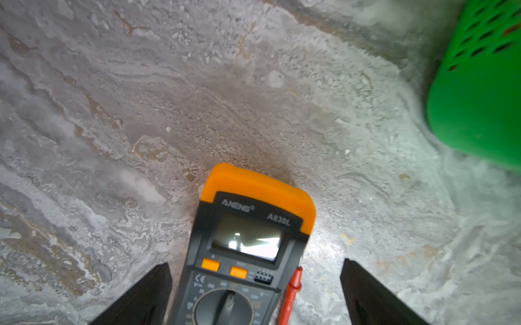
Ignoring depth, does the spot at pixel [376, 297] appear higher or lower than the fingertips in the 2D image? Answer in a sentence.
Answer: The spot at pixel [376, 297] is lower in the 2D image.
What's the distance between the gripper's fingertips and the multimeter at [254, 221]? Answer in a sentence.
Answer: The separation between the fingertips and the multimeter at [254, 221] measures 0.9 inches.
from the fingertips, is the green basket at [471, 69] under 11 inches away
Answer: yes
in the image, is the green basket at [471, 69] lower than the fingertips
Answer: No.
